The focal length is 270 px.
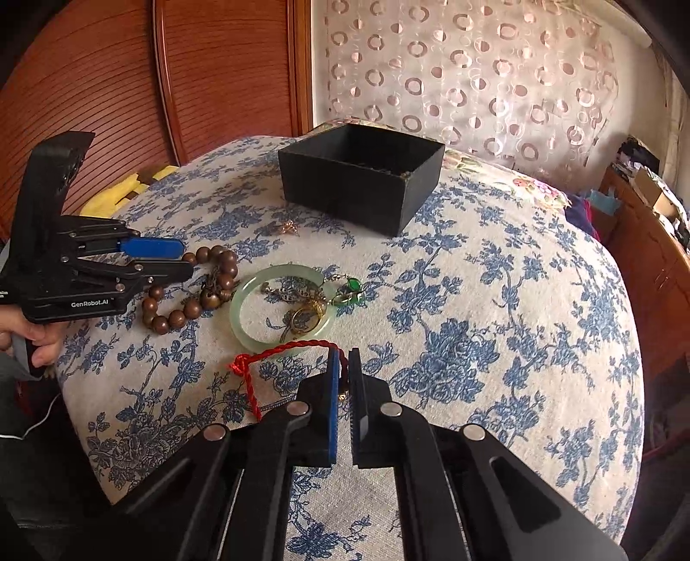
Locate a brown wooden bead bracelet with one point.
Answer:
[191,303]

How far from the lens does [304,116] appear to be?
123.9 cm

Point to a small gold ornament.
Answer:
(288, 226)

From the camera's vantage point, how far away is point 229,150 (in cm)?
39.7

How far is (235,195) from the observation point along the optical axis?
0.910ft

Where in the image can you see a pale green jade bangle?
(280, 302)

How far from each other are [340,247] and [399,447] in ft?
0.551

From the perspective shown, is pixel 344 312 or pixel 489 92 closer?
pixel 344 312

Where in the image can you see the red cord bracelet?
(275, 358)

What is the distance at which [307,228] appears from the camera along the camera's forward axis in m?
0.231

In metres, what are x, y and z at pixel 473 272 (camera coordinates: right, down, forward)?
(0.105, -0.015, 0.196)

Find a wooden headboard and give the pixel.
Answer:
(128, 85)

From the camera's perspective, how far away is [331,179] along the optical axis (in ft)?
0.697

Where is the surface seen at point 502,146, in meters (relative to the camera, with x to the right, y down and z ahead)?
(1.182, -1.074, 1.497)

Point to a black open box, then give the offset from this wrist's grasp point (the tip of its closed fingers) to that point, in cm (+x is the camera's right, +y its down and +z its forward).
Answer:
(362, 181), offset (1.4, -12.3, 6.9)

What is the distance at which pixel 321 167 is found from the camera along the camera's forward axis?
20.9cm

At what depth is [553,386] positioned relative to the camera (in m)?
0.129

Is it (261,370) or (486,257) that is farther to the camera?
(486,257)

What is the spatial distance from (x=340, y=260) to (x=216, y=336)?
4.20 inches

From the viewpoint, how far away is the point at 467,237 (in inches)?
8.89

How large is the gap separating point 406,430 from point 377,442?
0.033 ft

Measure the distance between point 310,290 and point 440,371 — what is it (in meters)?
0.101

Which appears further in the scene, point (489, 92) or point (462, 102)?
point (462, 102)
